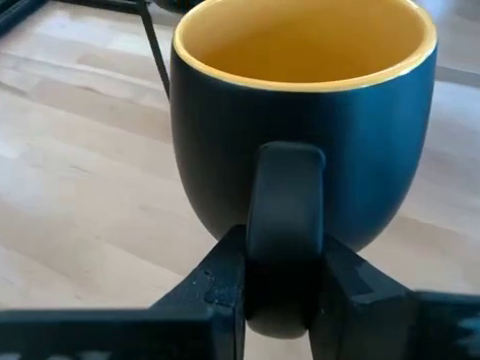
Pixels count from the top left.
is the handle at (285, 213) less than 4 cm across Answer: yes
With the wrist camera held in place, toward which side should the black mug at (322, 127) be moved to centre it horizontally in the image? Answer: left
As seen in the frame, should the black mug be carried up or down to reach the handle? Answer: down
